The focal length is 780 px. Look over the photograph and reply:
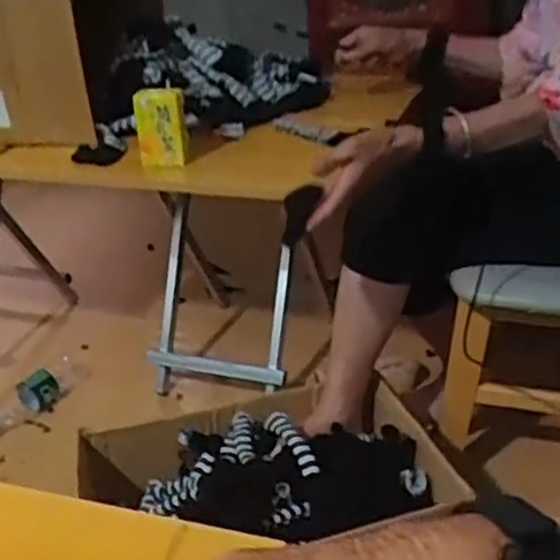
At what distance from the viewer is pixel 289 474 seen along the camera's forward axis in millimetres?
1000

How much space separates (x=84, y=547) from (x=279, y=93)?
1.06m

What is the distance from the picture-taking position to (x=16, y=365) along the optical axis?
5.385ft

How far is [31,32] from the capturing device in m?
1.12

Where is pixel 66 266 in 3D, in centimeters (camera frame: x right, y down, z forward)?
(-60.3, -3.7, 216.8)

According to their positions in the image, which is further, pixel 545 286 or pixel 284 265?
pixel 284 265

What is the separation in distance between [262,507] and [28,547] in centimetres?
49.9

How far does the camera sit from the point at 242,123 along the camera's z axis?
4.138 feet

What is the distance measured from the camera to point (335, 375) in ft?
3.81

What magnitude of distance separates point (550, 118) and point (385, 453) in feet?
1.52

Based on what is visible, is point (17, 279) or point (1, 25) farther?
point (17, 279)

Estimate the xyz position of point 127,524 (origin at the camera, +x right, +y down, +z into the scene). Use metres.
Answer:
(-0.107, 0.172, 0.536)

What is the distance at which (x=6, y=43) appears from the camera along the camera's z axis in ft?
3.79

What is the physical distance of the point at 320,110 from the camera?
5.203 ft

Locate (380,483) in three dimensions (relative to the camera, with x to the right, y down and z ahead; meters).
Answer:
(0.132, 0.268, 1.018)

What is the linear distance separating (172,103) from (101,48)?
27.1 cm

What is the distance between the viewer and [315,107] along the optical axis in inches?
61.78

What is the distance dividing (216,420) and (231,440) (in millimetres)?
61

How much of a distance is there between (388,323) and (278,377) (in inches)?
13.55

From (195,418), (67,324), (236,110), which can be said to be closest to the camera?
(195,418)

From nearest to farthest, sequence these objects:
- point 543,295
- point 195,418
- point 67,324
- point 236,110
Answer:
point 543,295 < point 195,418 < point 236,110 < point 67,324

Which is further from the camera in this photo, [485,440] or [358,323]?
[485,440]

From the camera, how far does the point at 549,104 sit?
0.94m
